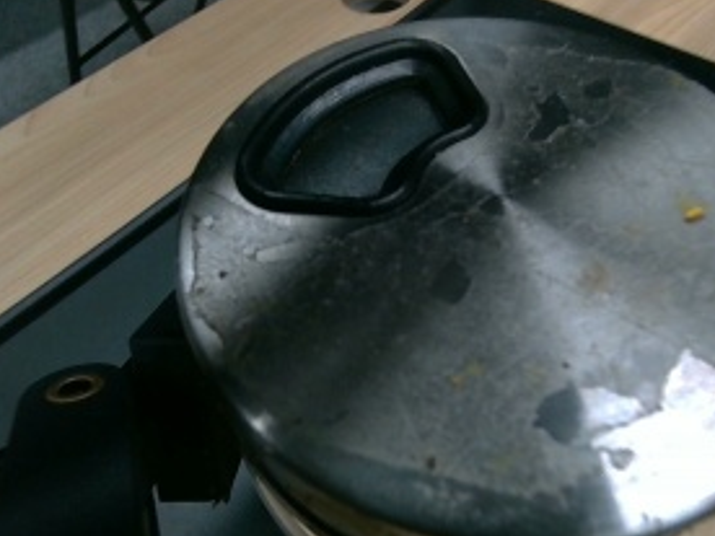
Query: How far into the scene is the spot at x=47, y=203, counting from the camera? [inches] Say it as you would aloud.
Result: Twelve inches
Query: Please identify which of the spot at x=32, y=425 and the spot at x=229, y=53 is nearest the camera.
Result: The spot at x=32, y=425
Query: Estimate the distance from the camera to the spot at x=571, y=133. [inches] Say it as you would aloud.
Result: Three inches
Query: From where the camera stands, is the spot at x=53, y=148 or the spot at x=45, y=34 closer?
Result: The spot at x=53, y=148
